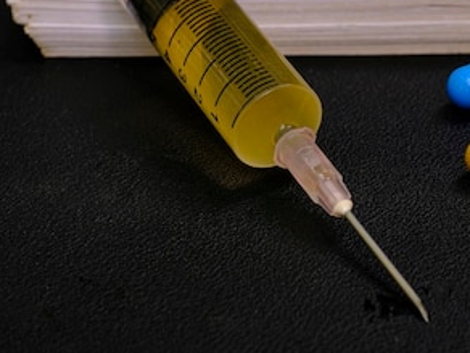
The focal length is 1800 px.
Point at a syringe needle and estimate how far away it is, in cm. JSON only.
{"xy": [332, 194], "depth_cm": 28.5}
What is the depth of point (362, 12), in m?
0.339
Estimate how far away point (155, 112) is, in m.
0.327
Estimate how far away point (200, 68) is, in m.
0.307
